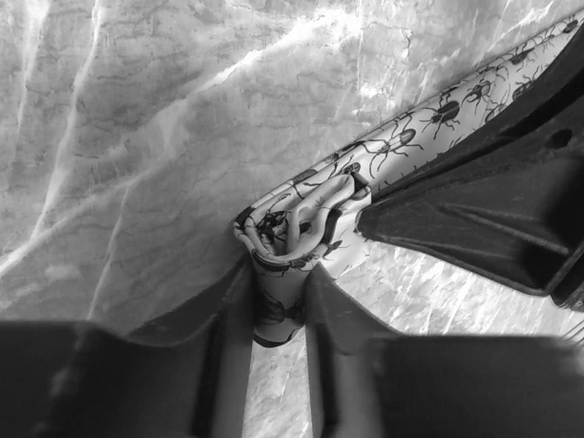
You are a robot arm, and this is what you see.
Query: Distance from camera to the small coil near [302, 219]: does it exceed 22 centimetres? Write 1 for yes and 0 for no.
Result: 0
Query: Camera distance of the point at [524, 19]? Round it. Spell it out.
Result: Twenty-three centimetres
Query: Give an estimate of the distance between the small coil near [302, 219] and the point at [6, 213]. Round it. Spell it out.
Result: Nine centimetres
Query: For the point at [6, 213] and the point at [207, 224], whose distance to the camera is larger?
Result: The point at [207, 224]
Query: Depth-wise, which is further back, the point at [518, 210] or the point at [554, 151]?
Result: The point at [518, 210]
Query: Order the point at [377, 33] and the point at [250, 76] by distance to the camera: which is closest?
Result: The point at [250, 76]
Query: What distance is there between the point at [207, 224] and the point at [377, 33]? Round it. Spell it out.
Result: Eleven centimetres
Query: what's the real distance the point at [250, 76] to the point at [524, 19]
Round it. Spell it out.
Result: Twenty-one centimetres
